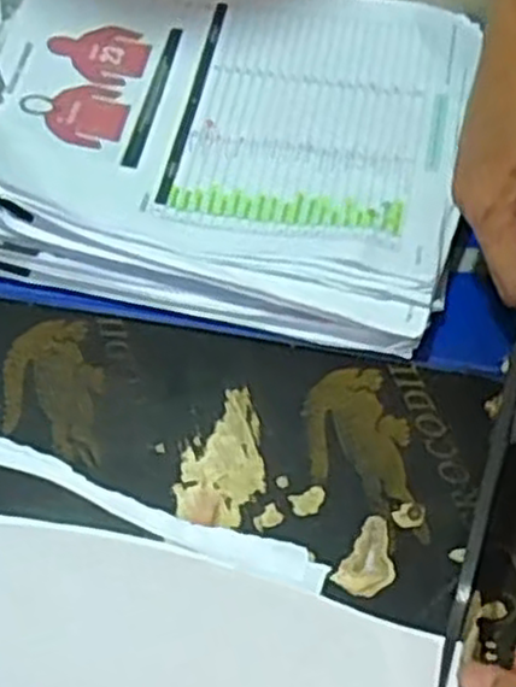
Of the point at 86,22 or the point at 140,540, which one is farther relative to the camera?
the point at 86,22

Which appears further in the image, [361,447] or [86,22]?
[86,22]

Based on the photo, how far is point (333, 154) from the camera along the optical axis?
54.4cm

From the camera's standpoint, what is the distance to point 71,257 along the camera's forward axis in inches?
20.16

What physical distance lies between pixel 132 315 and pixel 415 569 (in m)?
0.21

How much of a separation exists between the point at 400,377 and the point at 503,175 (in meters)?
0.12

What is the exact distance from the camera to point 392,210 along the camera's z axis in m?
0.51

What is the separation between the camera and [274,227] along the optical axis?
509 mm

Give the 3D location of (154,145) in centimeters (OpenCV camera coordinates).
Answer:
(-6.1, -11.3, 54.6)

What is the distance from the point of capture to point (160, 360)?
0.50 metres

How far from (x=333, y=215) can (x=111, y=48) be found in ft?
0.62

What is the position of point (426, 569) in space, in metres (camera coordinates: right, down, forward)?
(0.084, 0.112, 0.428)

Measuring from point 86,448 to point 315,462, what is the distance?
0.398 ft

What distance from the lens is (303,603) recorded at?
0.42 metres

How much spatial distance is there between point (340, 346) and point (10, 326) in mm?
189

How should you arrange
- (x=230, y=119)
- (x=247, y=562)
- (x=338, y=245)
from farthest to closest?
(x=230, y=119)
(x=338, y=245)
(x=247, y=562)

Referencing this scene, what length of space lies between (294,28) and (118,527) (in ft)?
1.13

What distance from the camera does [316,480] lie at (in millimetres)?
457

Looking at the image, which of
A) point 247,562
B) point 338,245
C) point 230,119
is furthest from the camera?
point 230,119

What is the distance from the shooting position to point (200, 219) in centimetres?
51.3

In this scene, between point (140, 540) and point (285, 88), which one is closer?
point (140, 540)

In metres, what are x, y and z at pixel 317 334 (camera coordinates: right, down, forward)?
(0.033, -0.003, 0.500)

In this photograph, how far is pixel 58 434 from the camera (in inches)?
18.45
